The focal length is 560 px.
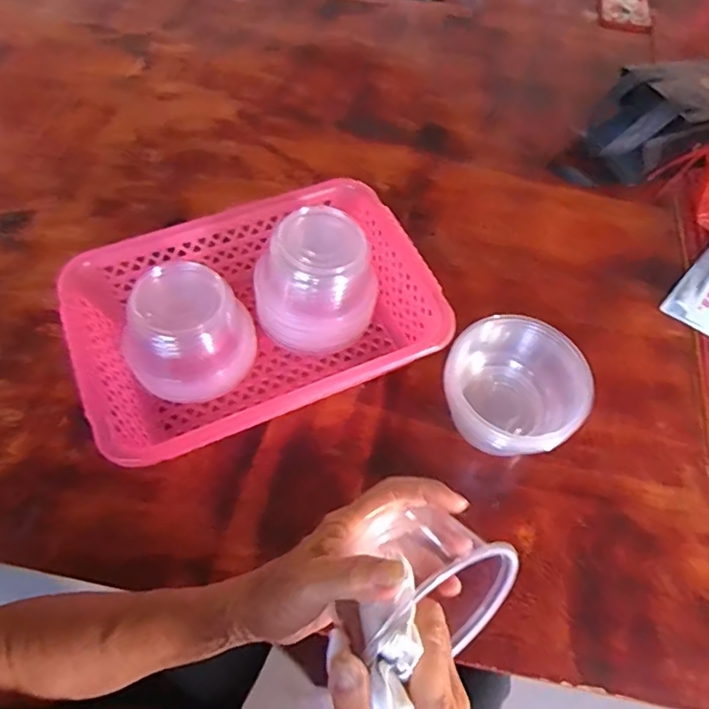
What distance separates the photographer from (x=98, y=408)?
1.439ft

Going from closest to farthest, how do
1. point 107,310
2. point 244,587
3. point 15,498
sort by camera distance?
point 244,587, point 15,498, point 107,310

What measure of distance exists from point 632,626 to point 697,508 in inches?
5.04

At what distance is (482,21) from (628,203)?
0.423 meters

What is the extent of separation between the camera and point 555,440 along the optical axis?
44.9cm

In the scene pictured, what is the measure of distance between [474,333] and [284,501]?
219 mm

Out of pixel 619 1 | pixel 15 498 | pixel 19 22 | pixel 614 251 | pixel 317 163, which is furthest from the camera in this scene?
pixel 619 1

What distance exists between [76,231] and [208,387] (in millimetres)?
277

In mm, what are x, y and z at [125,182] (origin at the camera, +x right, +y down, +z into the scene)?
(-263, -198, 643)

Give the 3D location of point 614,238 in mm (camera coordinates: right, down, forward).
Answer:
(297, -132, 642)

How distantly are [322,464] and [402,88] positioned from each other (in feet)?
1.635

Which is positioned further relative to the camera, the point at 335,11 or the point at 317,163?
the point at 335,11

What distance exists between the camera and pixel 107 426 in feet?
1.431

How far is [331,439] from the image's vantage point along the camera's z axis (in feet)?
1.679

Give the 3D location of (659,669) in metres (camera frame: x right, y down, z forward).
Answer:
(0.230, 0.238, 0.424)

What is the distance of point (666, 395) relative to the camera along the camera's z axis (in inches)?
21.58

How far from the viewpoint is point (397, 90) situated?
28.27 inches

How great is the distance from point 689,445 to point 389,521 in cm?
35.0

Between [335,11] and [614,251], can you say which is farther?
[335,11]

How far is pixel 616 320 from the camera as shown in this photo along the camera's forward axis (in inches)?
23.11

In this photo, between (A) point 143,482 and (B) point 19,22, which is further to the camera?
(B) point 19,22

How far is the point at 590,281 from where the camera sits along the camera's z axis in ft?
2.000

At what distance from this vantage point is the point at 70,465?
483mm
